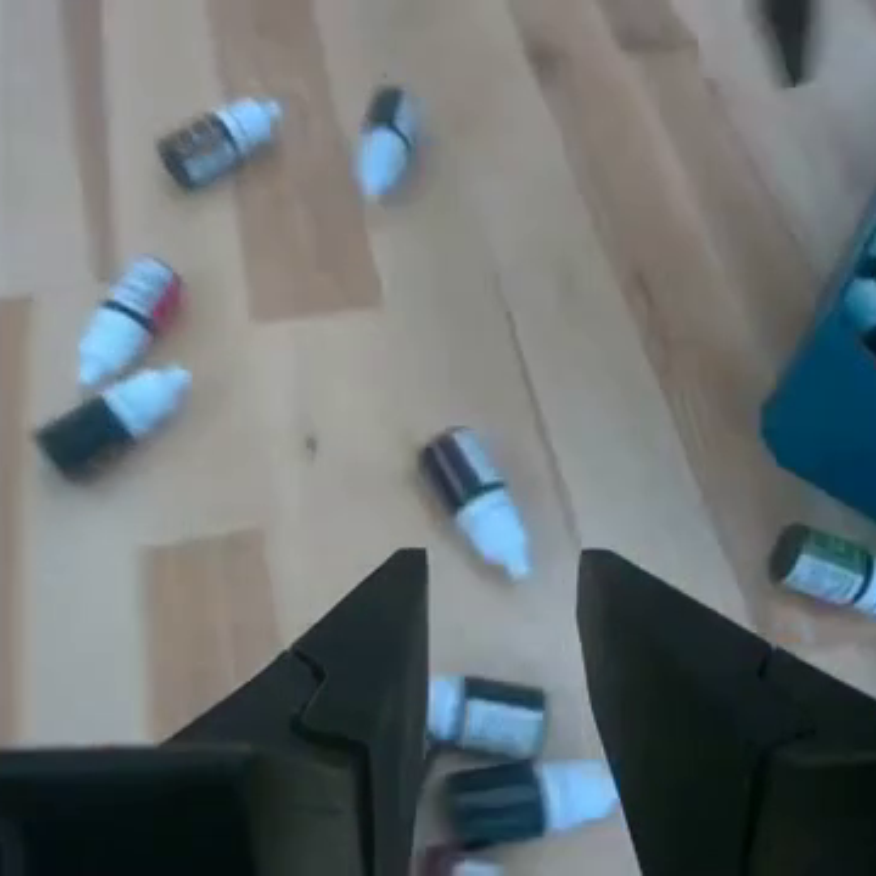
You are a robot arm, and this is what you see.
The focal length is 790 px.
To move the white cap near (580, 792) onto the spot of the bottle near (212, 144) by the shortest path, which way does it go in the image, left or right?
left
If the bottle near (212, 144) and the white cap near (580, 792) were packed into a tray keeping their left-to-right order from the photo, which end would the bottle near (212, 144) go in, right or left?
left
